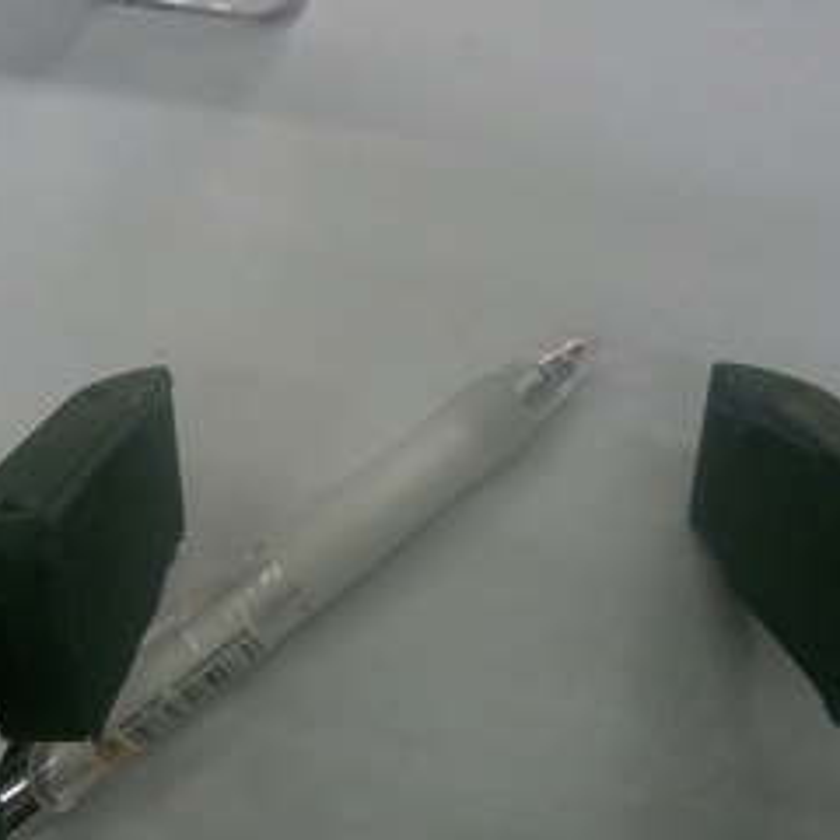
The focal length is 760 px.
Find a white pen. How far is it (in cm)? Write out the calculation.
Position in the image: (232, 621)
Opposite edges: (264, 543), (317, 608)
Apparent size = sqrt((317 - 264)^2 + (608 - 543)^2) = 84 px
Actual size: about 1.1 cm
Distance = focal length * actual size / apparent size = 760 * 1.1 / 84 = 10.0 cm
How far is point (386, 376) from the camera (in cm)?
11.6
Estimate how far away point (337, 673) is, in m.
0.098
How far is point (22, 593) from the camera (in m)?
0.065
